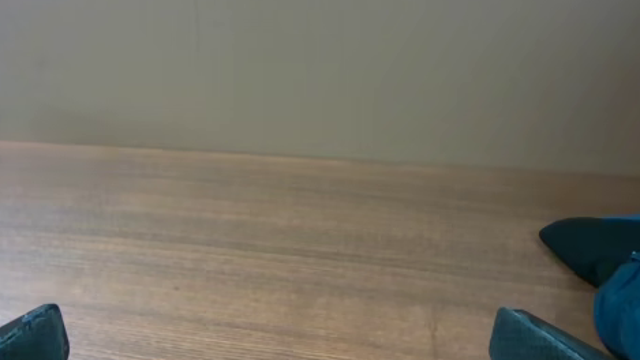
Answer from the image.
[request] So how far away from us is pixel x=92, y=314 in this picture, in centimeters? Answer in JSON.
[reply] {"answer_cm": 34.4}
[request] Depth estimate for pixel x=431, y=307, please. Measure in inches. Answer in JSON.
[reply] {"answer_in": 14.5}
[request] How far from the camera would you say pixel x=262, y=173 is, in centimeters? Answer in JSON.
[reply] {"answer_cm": 57.5}
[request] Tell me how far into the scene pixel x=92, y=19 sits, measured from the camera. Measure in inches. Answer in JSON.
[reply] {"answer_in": 22.1}
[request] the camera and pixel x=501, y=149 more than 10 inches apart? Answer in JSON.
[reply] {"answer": true}
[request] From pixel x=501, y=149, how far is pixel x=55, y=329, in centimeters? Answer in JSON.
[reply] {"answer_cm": 58.7}
